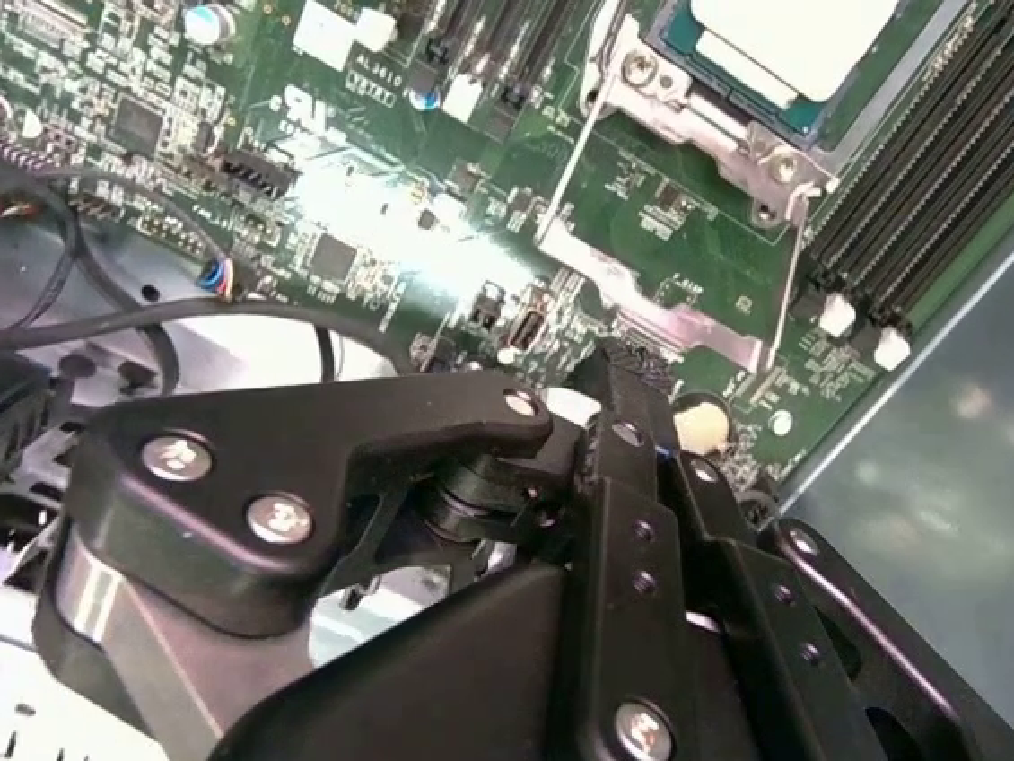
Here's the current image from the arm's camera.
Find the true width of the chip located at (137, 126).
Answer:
0.5 inches
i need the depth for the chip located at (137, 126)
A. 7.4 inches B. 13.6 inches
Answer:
A
